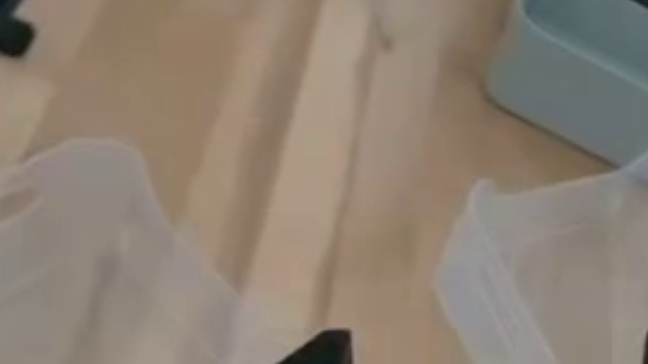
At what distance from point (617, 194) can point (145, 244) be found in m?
0.33

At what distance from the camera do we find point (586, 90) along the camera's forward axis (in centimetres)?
54.1

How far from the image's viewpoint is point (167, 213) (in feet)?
1.52

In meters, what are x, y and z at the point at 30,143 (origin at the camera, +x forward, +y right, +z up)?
(0.471, -0.165, 0.021)

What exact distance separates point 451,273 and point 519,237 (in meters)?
0.07

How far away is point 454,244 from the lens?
18.53 inches

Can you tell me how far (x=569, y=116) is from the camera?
56.2 centimetres

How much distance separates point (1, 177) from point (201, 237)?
112 mm

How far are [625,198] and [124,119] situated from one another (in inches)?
13.83

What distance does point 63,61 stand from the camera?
1.679 ft

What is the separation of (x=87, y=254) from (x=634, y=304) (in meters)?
0.34

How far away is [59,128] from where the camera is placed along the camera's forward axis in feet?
1.58

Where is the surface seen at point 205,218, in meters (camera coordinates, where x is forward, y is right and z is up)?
(0.466, -0.067, -0.022)

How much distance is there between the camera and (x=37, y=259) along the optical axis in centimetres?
42.7

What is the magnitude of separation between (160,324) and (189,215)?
2.80 inches

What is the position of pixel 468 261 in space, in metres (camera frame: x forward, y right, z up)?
(0.463, 0.088, -0.048)

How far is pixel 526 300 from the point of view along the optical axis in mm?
484

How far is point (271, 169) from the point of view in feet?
1.64
